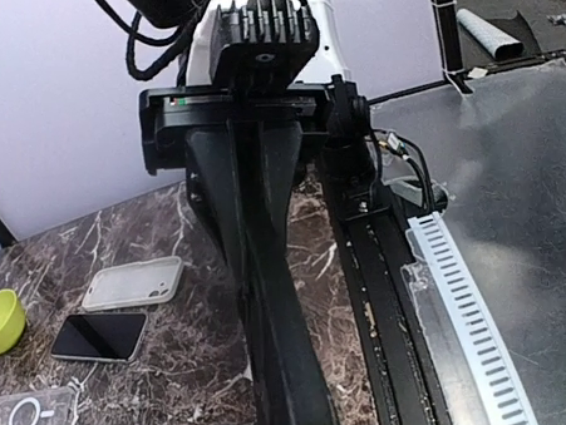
The depth of the spot at pixel (x=419, y=398) is 33 cm.
The distance separating the spot at pixel (x=539, y=419) and the spot at pixel (x=6, y=278) is roughly 85 cm.
The distance between the lens and the spot at pixel (x=166, y=233) is 63 cm.
Between the spot at pixel (x=261, y=201) and the spot at pixel (x=60, y=350), the nearer to the camera turns out to be the spot at pixel (x=261, y=201).
